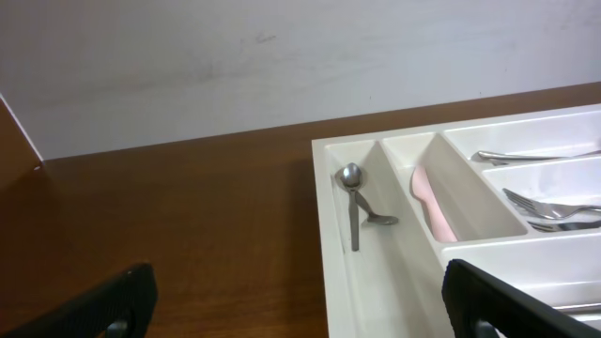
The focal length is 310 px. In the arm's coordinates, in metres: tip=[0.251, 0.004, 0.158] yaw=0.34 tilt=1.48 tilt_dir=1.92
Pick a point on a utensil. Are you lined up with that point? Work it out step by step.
Utensil: pixel (549, 210)
Where the gripper would land if lowered vertically: below the picture
Gap right in the picture ≈ 0.254 m
Gap up in the picture ≈ 0.197 m
Picture right, in the arm's axes = (cos(yaw), sin(yaw)) = (cos(0.34), sin(0.34)) = (0.943, 0.333)
Picture up, in the arm's axes = (-sin(yaw), cos(yaw)) = (-0.333, 0.943)
Move = gap right × picture right + gap up × picture up = 0.254 × (0.943, 0.333) + 0.197 × (-0.333, 0.943) = (0.174, 0.270) m
New position = tip + move = (0.251, 0.004) + (0.174, 0.270) = (0.425, 0.274) m
Length of the move = √(0.174² + 0.270²) = 0.321 m
Lined up (within 0.02 m)? 0.321 ≥ 0.02, so no
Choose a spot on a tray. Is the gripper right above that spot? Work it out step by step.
Tray: pixel (382, 278)
Where the gripper would land if lowered vertically: below the picture
Gap right in the picture ≈ 0.057 m
Gap up in the picture ≈ 0.131 m
Picture right, in the arm's axes = (cos(yaw), sin(yaw)) = (cos(0.34), sin(0.34)) = (0.943, 0.333)
Picture up, in the arm's axes = (-sin(yaw), cos(yaw)) = (-0.333, 0.943)
Move = gap right × picture right + gap up × picture up = 0.057 × (0.943, 0.333) + 0.131 × (-0.333, 0.943) = (0.010, 0.143) m
New position = tip + move = (0.251, 0.004) + (0.010, 0.143) = (0.261, 0.147) m
Length of the move = √(0.010² + 0.143²) = 0.143 m
Lined up (within 0.02 m)? 0.143 ≥ 0.02, so no
